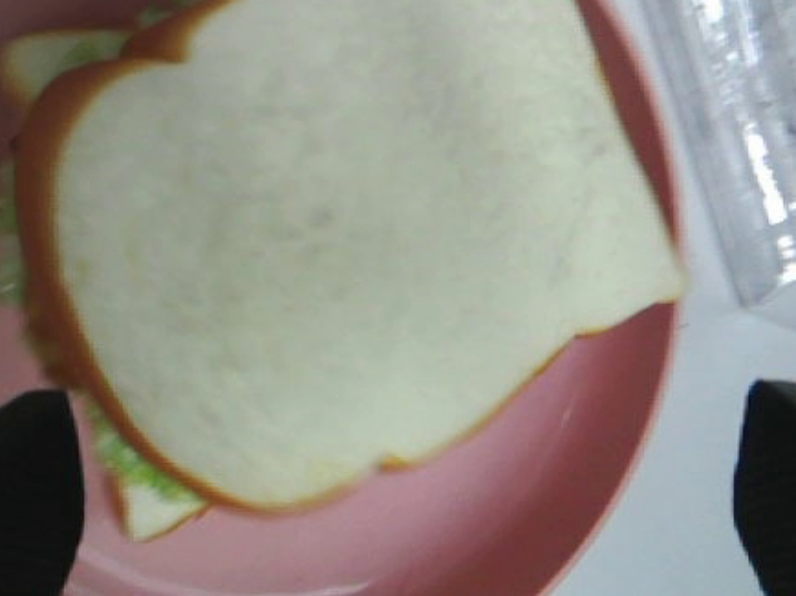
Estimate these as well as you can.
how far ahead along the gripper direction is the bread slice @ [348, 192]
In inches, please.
about 2.5 inches
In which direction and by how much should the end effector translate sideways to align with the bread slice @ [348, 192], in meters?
left by 0.011 meters
